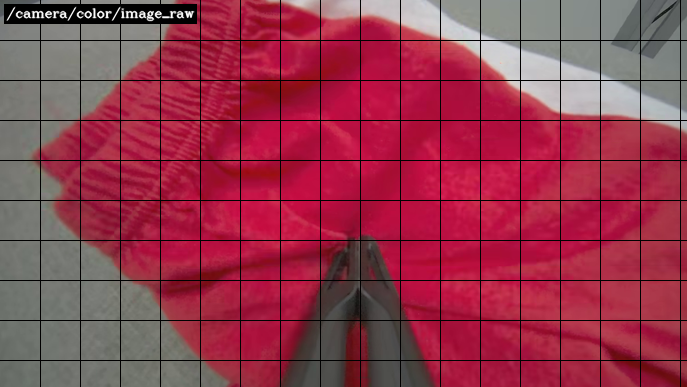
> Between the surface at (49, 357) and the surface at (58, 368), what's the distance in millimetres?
6 millimetres.
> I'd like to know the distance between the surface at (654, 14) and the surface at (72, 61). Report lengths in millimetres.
660 millimetres.
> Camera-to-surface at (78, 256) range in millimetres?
114 millimetres.
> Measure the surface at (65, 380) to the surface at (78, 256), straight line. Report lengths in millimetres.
47 millimetres.
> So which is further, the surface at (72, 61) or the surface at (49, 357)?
The surface at (72, 61).
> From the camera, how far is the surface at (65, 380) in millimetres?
90 millimetres.
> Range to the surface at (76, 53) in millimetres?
222 millimetres.
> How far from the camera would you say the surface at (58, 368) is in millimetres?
92 millimetres.
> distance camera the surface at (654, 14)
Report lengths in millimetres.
347 millimetres.
